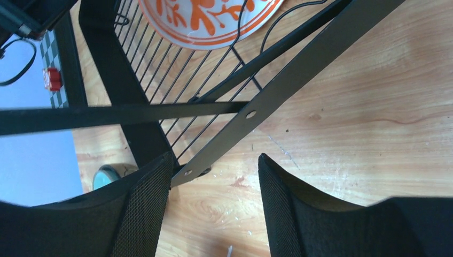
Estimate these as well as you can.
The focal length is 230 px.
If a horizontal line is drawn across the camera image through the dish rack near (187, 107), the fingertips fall below it.
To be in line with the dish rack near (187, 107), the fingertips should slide 1.3 cm to the left.
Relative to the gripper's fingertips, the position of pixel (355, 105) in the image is higher.
